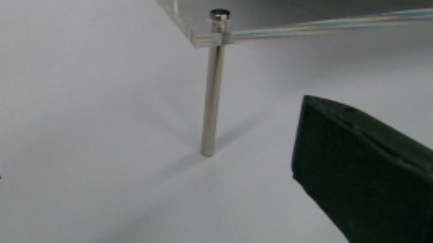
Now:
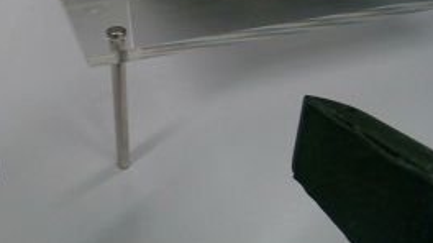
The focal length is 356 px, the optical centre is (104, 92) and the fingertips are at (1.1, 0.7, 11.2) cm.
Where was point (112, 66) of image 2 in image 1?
[211, 49]
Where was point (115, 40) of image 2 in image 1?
[218, 22]
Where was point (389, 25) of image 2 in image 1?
out of view
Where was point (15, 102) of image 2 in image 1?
[90, 91]
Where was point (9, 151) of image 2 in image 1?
[83, 138]
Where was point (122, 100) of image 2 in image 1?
[217, 86]
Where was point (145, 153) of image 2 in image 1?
[230, 142]
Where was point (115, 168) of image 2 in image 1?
[198, 155]
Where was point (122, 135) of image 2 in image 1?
[210, 121]
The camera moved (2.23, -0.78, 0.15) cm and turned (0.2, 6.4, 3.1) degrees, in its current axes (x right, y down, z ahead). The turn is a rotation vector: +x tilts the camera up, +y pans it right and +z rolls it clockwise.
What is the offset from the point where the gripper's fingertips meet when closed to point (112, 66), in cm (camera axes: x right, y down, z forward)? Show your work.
Same point in image 1: (211, 49)
Lens distortion: small
Without the rotation = (211, 49) rotated by (-0.2, -6.4, -3.1) degrees = (167, 47)
Parallax in x = 167 - 112 = 55 px
Pixels from centre = 167 - 104 = 63 px
Depth = (focal length · move right - pixels from centre · move ahead) / parallax = (356 · 2.23 - 63 · 0.15) / 55 = (793.88 - 9.45) / 55 = 784.43 / 55 = 14.3 cm
Right of the camera = (x - centre x) · depth / focal length = (112 - 104) · 14.3 / 356 = 0.3 cm
Down from the camera = (y - centre y) · depth / focal length = (66 - 92) · 14.3 / 356 = -1.0 cm
Offset = (right, down, depth) - fingertips = (0.3, -1.0, 14.3) - (1.1, 0.7, 11.2) = (-0.8, -1.7, 3.1) cm
Between the fingers? no
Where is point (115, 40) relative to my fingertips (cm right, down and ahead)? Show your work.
Same point in image 1: (218, 22)
Lens distortion: small
Without the rotation = (218, 22) rotated by (-0.2, -6.4, -3.1) degrees = (172, 20)
Parallax in x = 172 - 115 = 57 px
Pixels from centre = 172 - 104 = 68 px
Depth = (focal length · move right - pixels from centre · move ahead) / parallax = (356 · 2.23 - 68 · 0.15) / 57 = (793.88 - 10.2) / 57 = 783.68 / 57 = 13.7 cm
Right of the camera = (x - centre x) · depth / focal length = (115 - 104) · 13.7 / 356 = 0.4 cm
Down from the camera = (y - centre y) · depth / focal length = (40 - 92) · 13.7 / 356 = -2.0 cm
Offset = (right, down, depth) - fingertips = (0.4, -2.0, 13.7) - (1.1, 0.7, 11.2) = (-0.7, -2.7, 2.5) cm
Between the fingers? no
